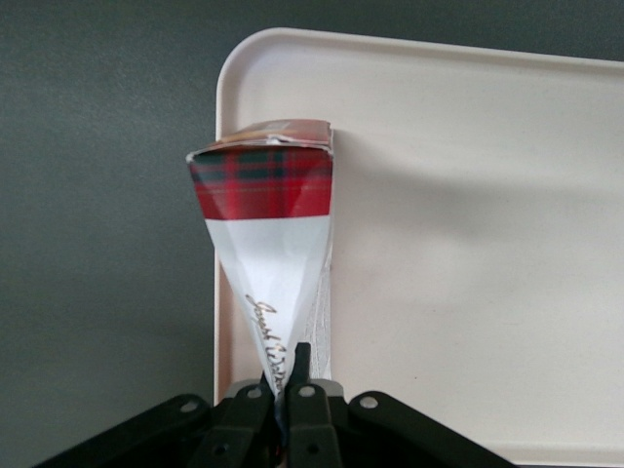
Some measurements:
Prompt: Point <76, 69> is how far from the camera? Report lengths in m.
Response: 0.197

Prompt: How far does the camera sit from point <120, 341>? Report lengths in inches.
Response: 9.5

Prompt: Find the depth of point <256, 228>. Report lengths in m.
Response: 0.116

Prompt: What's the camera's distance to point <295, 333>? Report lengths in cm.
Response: 12.5

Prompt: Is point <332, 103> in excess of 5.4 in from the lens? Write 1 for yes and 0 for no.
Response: 1

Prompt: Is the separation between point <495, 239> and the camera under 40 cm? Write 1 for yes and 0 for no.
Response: 1

